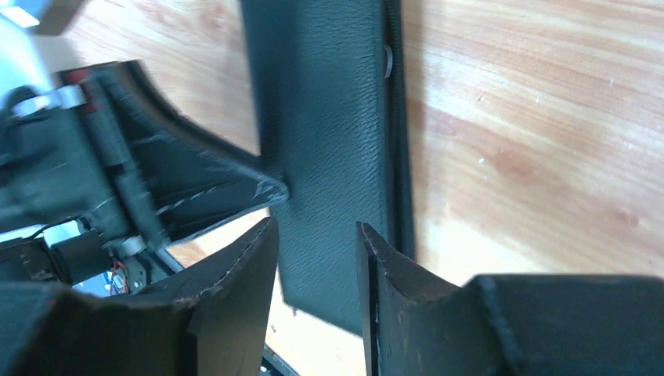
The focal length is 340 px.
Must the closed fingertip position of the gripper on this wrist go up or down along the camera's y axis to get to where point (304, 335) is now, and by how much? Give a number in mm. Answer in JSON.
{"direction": "down", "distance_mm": 114}

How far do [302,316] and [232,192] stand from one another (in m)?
0.142

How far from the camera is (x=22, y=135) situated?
0.528 feet

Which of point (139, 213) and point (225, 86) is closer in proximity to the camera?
point (139, 213)

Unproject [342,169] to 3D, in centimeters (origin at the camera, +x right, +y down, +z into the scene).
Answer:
(0.8, -1.0, 20.2)

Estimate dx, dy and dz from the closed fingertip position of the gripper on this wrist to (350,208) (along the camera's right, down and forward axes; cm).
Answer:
(1.9, -0.4, 5.7)

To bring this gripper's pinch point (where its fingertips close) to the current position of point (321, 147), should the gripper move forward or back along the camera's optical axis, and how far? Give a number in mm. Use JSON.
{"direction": "forward", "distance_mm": 57}

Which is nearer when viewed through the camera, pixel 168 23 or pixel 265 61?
pixel 265 61

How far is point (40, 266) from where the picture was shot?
403mm

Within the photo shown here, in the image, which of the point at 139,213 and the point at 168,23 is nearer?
the point at 139,213

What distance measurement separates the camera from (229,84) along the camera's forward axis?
0.264 meters

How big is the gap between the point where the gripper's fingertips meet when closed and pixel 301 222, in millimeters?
81

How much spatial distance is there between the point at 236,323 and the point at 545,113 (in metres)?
0.153

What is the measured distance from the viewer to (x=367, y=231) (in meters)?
0.123

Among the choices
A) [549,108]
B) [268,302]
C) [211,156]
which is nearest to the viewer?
[268,302]

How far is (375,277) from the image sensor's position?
8.9 cm

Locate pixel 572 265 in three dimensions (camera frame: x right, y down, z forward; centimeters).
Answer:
(11.8, 3.9, 16.1)

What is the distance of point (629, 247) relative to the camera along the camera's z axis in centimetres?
14.6

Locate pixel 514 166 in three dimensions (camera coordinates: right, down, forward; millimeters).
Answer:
(91, -10, 163)

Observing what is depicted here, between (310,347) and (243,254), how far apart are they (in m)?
0.232

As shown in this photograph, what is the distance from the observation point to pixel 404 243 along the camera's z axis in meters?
0.200

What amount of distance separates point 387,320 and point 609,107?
138mm

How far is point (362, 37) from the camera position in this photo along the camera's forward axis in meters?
0.173

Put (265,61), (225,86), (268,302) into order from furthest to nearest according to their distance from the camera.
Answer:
(225,86) > (265,61) > (268,302)

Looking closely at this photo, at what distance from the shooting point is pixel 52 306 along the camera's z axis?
35mm

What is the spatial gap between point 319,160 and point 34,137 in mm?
146

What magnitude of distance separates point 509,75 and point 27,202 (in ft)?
0.794
